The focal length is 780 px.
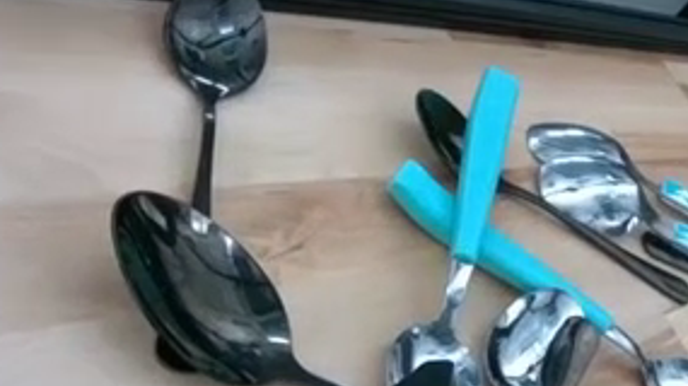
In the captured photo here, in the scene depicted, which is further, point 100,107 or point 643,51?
point 643,51

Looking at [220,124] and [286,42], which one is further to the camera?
[286,42]

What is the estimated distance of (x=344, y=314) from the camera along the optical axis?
0.909 feet

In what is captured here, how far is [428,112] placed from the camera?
337 mm

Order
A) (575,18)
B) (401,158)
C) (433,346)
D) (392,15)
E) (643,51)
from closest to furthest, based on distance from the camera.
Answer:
1. (433,346)
2. (401,158)
3. (392,15)
4. (575,18)
5. (643,51)

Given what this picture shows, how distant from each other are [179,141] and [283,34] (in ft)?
0.288

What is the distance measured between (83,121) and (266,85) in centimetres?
7.7

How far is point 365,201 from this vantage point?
0.317 metres

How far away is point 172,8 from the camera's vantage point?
32.0 centimetres

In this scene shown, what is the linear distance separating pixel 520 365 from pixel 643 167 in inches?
7.95

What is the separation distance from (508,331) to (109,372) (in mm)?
138

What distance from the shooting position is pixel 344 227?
0.304 m

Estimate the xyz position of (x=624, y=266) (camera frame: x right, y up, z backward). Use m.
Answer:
(0.136, -0.035, -0.364)

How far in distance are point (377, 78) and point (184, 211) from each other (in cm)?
15.6

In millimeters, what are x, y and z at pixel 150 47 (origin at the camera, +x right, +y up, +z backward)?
(-70, 54, -321)

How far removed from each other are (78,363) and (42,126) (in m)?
0.085

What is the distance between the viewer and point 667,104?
0.496 meters

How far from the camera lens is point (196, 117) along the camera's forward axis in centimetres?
30.8

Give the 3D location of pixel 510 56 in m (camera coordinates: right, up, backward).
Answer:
(0.094, 0.077, -0.439)

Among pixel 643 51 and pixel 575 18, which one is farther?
pixel 643 51

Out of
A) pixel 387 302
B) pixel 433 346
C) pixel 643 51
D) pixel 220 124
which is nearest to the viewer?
pixel 433 346

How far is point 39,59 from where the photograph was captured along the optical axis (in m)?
0.295

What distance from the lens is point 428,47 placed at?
1.339 feet
